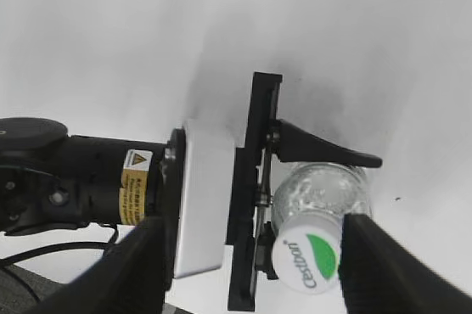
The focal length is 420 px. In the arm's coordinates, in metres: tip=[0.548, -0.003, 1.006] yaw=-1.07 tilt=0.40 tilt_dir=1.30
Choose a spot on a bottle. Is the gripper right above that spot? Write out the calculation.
Bottle: at (320, 194)
Where the gripper would land: (315, 169)
Gap right in the image ≈ 0.004 m
Gap up in the image ≈ -0.013 m
Image right, in the arm's axes = (cos(yaw), sin(yaw)) = (cos(-1.07), sin(-1.07)) = (0.480, -0.877)
Image up, in the arm's axes = (-sin(yaw), cos(yaw)) = (0.877, 0.480)
Move = gap right × image right + gap up × image up = 0.004 × (0.480, -0.877) + (-0.013) × (0.877, 0.480) = (-0.009, -0.010) m
Target = tip + move = (0.548, -0.003) + (-0.009, -0.010) = (0.539, -0.013) m
Distance to move = √((-0.009)² + (-0.010)²) = 0.013 m
Lined up (within 0.02 m)? 0.013 < 0.02, so yes
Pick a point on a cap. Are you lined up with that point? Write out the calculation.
Cap: at (308, 262)
Where the gripper would land: (315, 169)
Gap right in the image ≈ 0.007 m
Gap up in the image ≈ -0.027 m
Image right, in the arm's axes = (cos(yaw), sin(yaw)) = (cos(-1.07), sin(-1.07)) = (0.480, -0.877)
Image up, in the arm's axes = (-sin(yaw), cos(yaw)) = (0.877, 0.480)
Move = gap right × image right + gap up × image up = 0.007 × (0.480, -0.877) + (-0.027) × (0.877, 0.480) = (-0.020, -0.019) m
Target = tip + move = (0.548, -0.003) + (-0.020, -0.019) = (0.528, -0.022) m
Distance to move = √((-0.020)² + (-0.019)²) = 0.028 m
Lined up (within 0.02 m)? 0.028 ≥ 0.02, so no
